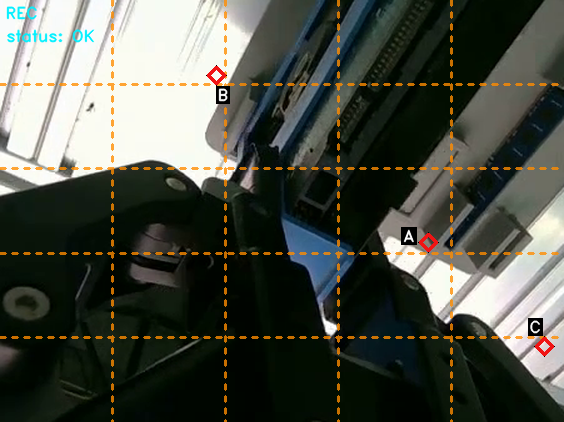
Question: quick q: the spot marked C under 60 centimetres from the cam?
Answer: Yes.

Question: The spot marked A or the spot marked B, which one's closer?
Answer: The spot marked B.

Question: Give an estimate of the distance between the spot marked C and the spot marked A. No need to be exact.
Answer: 15 centimetres.

